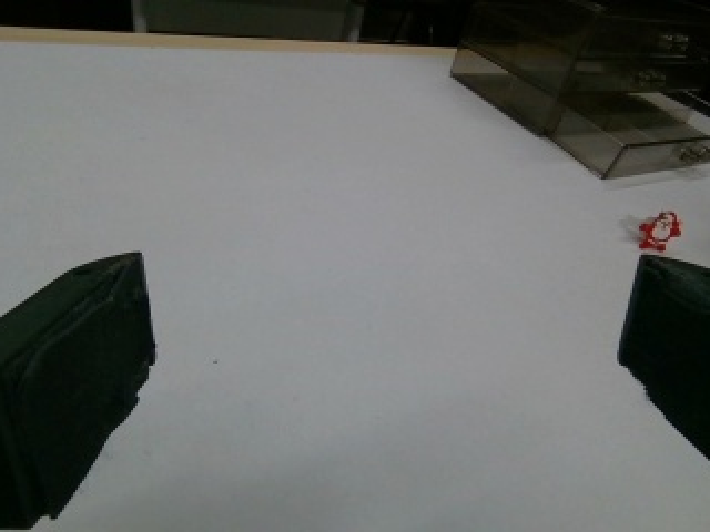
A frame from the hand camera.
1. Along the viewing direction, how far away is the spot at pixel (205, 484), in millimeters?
148 millimetres
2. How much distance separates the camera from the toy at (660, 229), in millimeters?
335 millimetres
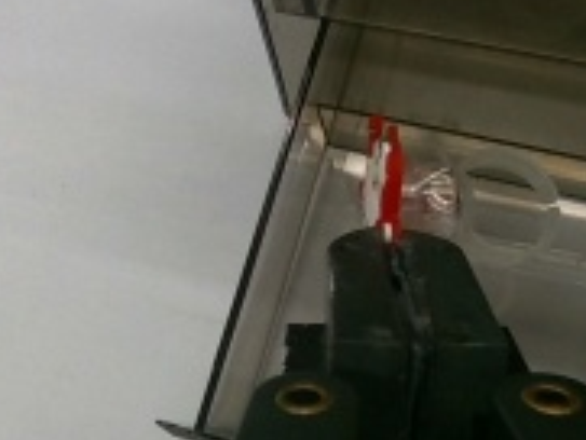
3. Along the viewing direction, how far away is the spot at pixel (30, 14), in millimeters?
184 millimetres
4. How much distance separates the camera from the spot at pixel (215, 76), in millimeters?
169 millimetres
